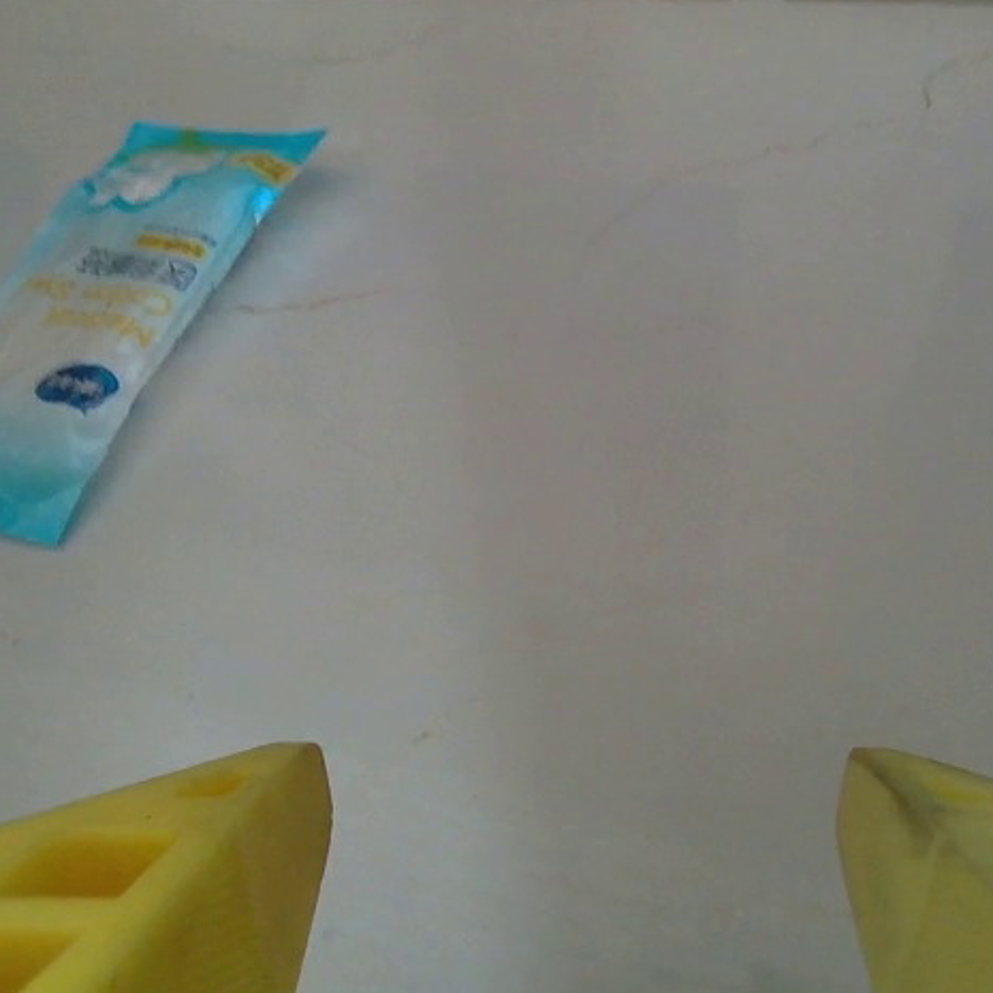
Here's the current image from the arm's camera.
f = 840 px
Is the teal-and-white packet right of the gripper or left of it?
left
